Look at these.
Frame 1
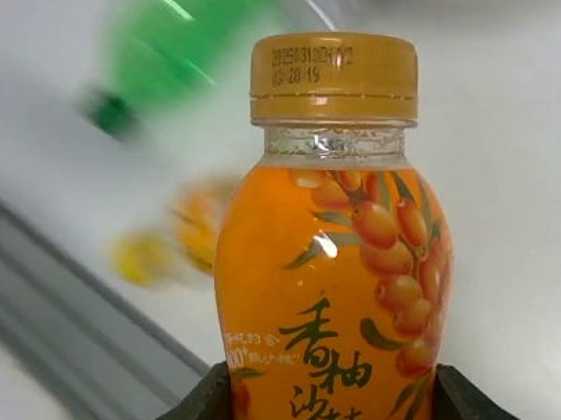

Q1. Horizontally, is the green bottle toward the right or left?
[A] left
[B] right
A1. [A]

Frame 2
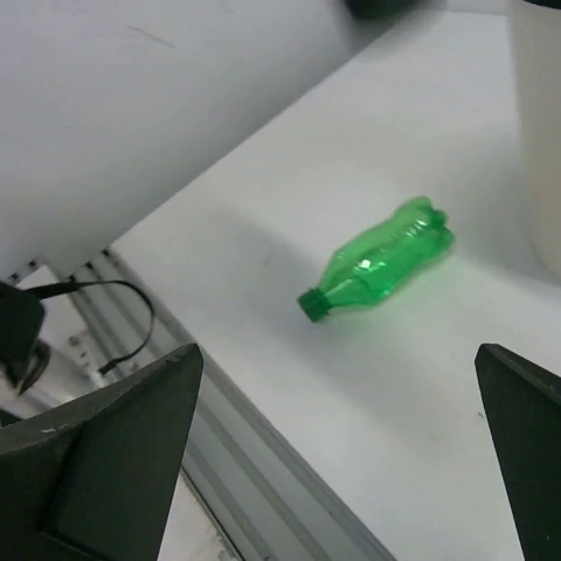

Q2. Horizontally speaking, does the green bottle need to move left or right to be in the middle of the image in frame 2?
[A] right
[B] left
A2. [B]

